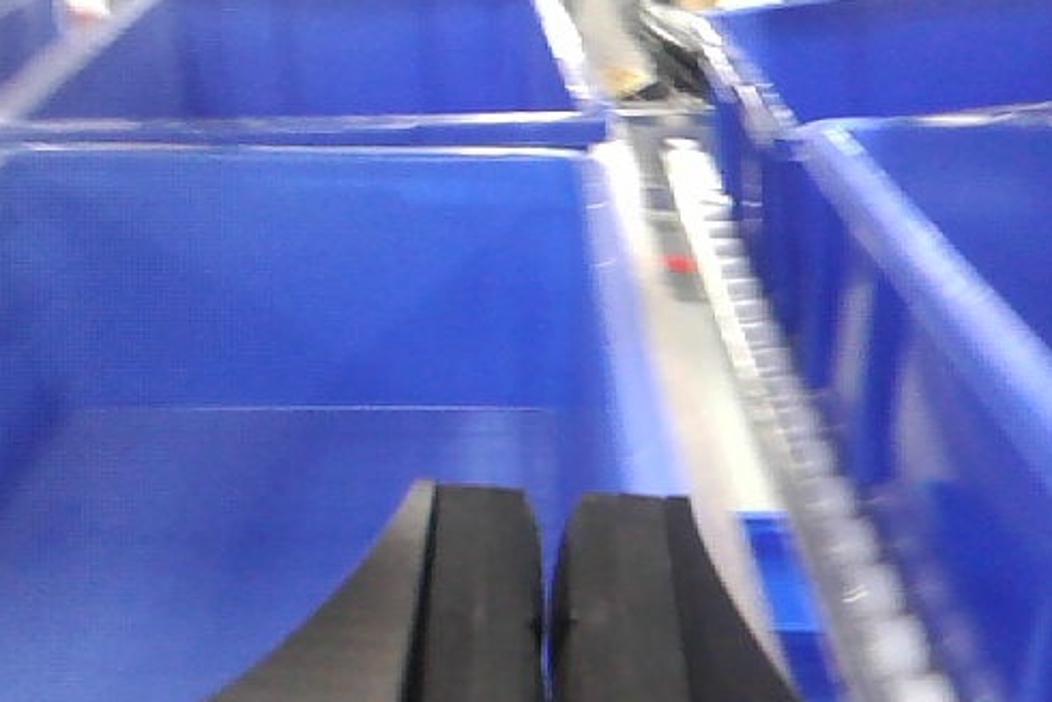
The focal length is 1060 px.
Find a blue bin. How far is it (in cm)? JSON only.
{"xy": [1031, 301], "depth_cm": 63.3}
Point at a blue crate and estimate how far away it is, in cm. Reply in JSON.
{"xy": [458, 54], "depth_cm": 98.9}
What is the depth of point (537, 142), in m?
0.58
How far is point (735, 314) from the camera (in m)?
0.78
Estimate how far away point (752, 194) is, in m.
0.76
